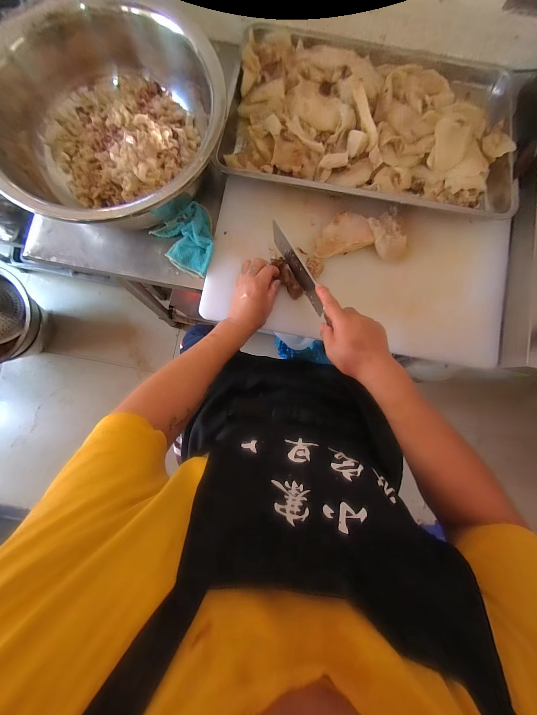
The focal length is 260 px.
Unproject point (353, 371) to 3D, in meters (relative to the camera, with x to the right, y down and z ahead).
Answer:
(0.123, 0.020, 0.373)

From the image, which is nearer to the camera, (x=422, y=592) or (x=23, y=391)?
(x=422, y=592)

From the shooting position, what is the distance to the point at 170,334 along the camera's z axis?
1309mm

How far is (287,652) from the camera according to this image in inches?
5.95

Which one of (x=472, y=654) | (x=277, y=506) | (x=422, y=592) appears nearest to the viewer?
(x=472, y=654)

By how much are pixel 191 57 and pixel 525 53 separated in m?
0.687

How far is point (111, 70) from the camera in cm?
48.5

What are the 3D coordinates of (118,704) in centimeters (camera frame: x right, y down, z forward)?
(-6.9, 16.2, 11.9)

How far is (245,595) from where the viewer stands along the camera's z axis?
0.578 ft

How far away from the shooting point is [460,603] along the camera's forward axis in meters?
0.180

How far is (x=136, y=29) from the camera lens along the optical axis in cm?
44.0

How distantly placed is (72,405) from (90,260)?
3.312 feet

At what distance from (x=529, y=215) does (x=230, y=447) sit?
2.321 ft

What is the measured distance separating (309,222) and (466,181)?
1.072ft

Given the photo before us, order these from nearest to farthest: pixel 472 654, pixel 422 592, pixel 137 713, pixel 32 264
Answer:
pixel 137 713 < pixel 472 654 < pixel 422 592 < pixel 32 264

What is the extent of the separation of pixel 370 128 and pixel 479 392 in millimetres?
1469

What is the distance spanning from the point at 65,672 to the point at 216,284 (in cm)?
51.0

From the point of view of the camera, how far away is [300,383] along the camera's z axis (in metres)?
0.583

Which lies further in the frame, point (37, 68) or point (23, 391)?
point (23, 391)

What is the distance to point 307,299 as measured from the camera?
0.515 metres

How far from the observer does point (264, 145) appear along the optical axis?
520mm

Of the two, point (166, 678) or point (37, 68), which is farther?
point (37, 68)

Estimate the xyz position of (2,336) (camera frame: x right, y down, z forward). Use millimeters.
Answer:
(-1020, -78, 1015)
